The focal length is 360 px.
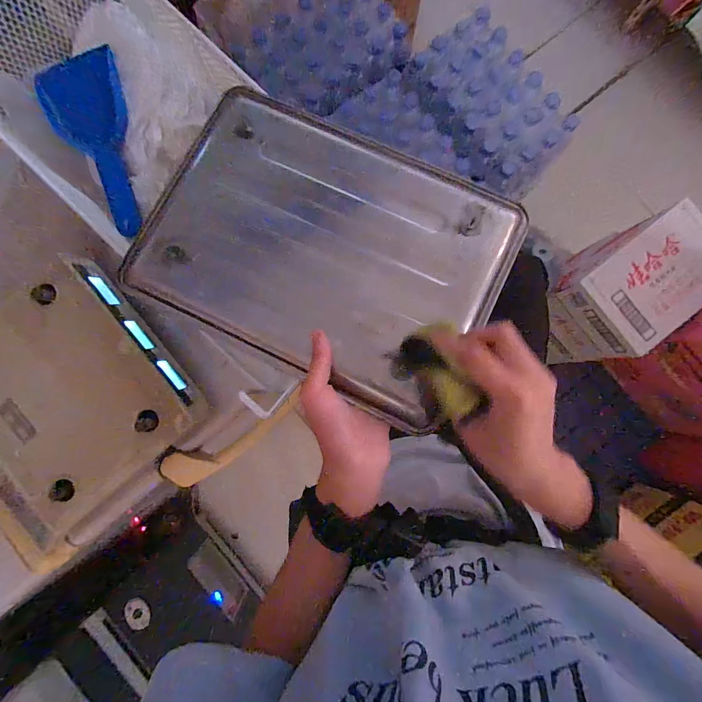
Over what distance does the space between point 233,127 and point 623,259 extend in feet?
3.44

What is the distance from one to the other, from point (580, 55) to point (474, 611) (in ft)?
7.07

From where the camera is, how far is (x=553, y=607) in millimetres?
255

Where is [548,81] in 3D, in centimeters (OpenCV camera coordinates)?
(93.4, -127.2, 169.5)

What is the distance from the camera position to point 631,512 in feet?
3.96

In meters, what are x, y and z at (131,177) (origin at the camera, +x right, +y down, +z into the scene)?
(-0.336, -0.265, 0.549)

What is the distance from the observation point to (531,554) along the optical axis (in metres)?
0.33

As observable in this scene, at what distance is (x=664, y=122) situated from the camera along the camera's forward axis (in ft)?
4.91

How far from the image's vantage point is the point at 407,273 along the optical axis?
32.9cm

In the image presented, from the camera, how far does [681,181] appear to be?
1.58 metres

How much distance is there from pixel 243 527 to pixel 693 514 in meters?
1.44

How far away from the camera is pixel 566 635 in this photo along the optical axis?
0.23m

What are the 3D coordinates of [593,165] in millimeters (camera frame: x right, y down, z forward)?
(1235, -945, 1824)

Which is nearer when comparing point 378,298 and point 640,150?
point 378,298

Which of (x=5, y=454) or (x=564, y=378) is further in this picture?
(x=564, y=378)

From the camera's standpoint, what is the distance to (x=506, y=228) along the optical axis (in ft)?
1.13

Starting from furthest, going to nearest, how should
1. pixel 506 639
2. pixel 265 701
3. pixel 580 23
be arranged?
pixel 580 23, pixel 265 701, pixel 506 639

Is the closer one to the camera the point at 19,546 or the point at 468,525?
the point at 468,525

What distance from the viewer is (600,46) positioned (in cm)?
148.9

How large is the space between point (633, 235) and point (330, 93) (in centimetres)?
87.7

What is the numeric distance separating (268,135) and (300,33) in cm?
63.5

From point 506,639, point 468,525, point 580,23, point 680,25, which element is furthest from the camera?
point 580,23

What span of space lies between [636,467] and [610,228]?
50.72 inches
